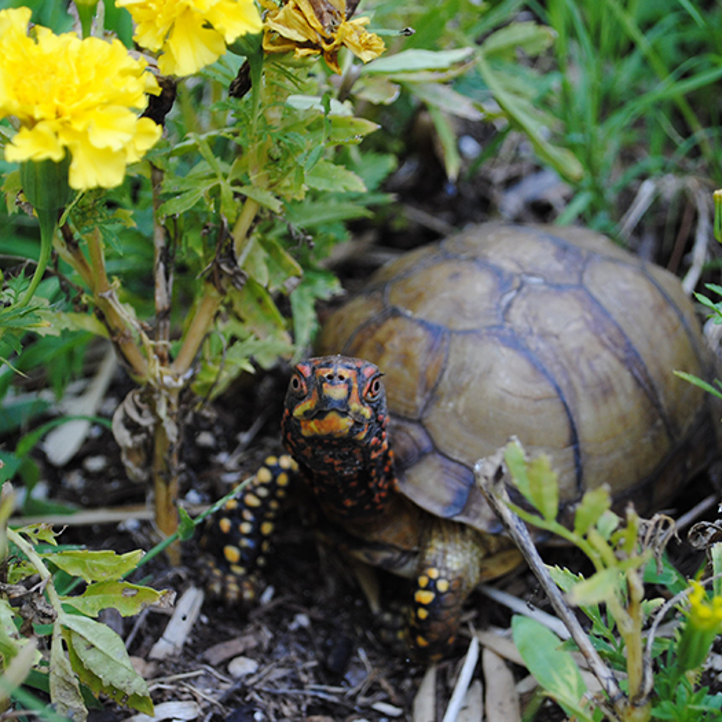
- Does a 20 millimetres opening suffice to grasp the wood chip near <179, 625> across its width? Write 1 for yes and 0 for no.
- 1
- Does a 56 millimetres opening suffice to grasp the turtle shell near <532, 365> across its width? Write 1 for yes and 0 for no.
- 0
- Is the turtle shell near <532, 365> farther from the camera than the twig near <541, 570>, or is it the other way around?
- The turtle shell
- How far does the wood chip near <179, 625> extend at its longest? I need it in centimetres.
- 2.4 centimetres
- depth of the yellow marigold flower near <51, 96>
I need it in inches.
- 9.5 inches
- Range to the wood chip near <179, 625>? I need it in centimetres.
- 35.1 centimetres
